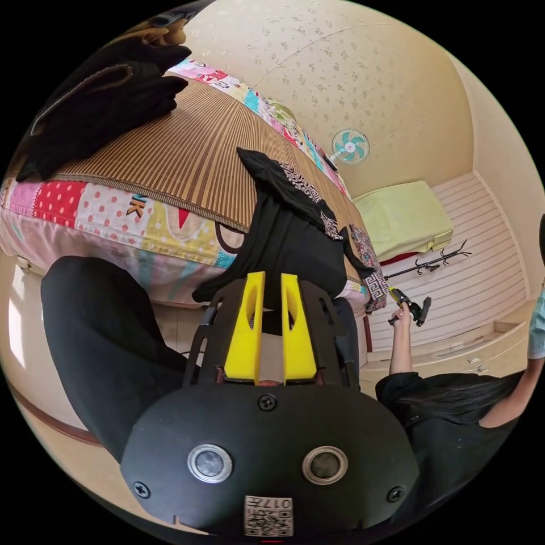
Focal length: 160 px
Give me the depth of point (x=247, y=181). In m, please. Around 0.35 m.
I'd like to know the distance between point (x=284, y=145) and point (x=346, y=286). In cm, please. Approximately 77 cm.
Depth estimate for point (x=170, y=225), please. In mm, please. It's about 206 mm away.
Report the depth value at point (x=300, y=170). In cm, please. Depth: 67 cm.
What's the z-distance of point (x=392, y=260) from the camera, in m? 2.05 m or so.
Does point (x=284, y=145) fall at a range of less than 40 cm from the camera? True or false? false
